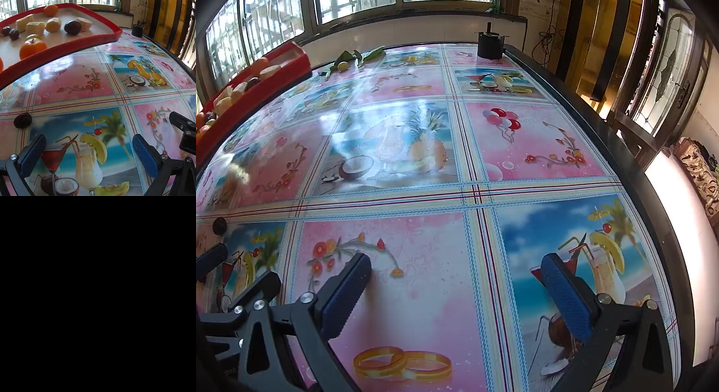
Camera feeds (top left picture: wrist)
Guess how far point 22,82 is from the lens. 6.2 inches
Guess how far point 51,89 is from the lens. 5.8 inches
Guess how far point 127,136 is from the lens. 4.3 inches
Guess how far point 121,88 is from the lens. 6.3 inches
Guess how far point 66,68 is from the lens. 7.2 inches
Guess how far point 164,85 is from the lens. 6.9 inches
